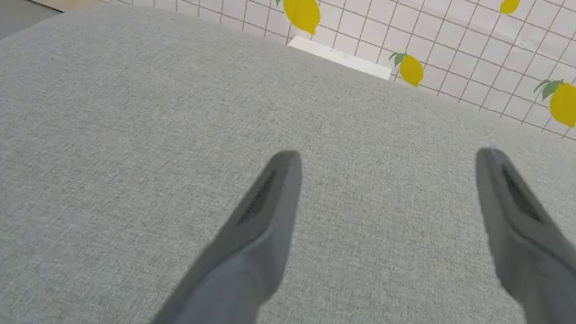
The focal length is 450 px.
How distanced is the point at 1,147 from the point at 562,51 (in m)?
0.885

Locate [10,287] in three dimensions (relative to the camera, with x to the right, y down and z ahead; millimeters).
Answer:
(-115, 52, 210)

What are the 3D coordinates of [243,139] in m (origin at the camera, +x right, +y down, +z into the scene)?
(-0.028, -0.016, 0.302)

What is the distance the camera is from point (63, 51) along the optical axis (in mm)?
365

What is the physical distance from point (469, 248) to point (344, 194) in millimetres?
82

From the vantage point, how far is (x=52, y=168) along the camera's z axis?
0.265 meters

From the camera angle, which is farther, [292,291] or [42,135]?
[42,135]

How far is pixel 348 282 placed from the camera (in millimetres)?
229

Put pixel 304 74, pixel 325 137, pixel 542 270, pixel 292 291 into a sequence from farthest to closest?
pixel 304 74, pixel 325 137, pixel 292 291, pixel 542 270

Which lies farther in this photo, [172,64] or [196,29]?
[196,29]

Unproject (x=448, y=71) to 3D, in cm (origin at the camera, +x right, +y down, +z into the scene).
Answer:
(33.3, -19.0, 88.6)

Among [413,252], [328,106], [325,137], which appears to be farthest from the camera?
[328,106]

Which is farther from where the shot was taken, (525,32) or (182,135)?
(525,32)

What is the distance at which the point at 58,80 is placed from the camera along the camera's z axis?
1.088 feet

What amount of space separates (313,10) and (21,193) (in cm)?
75.4

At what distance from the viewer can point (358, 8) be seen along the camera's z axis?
870 mm

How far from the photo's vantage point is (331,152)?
30.6 centimetres

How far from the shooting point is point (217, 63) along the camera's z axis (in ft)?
1.244

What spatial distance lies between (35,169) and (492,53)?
81.8cm

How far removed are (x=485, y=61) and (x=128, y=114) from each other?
2.481ft

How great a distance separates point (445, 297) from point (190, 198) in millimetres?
147

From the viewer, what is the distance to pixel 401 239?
254 mm

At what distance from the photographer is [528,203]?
83mm
